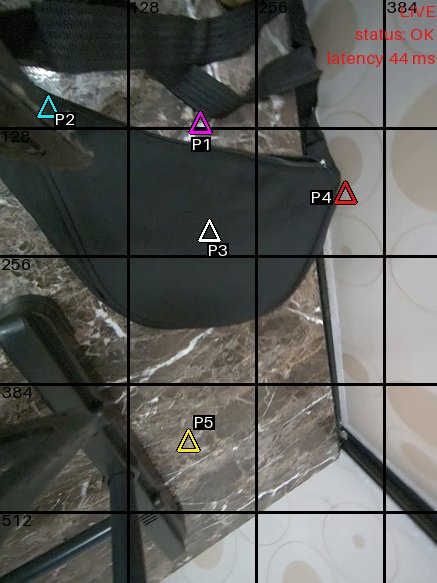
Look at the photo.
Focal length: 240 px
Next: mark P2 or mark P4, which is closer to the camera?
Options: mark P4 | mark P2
mark P2
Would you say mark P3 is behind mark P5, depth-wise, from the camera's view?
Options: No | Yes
No
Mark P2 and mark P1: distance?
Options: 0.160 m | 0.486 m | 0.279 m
0.160 m
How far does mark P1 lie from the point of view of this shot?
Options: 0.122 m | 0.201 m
0.201 m
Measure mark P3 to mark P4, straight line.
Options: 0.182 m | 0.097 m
0.182 m
